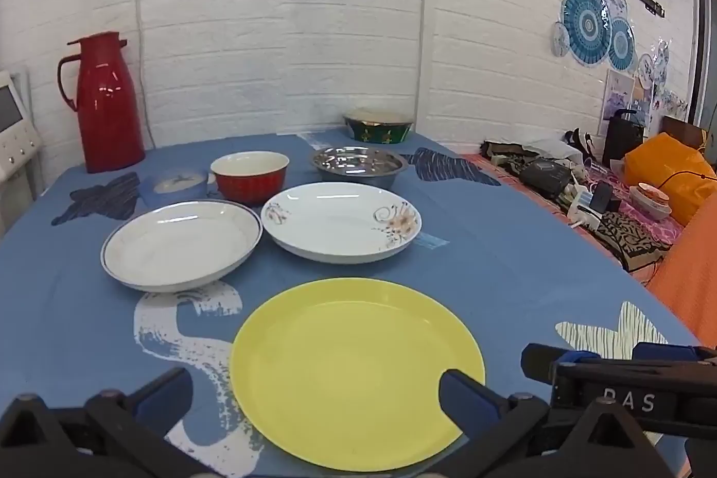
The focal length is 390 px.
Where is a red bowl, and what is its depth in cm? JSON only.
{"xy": [250, 178], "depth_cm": 46.7}
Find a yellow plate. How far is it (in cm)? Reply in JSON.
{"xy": [335, 367], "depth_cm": 28.4}
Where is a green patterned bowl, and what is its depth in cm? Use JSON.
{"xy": [370, 125], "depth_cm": 77.2}
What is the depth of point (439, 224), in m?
0.483
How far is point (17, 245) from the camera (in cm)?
43.4
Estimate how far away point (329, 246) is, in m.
0.425
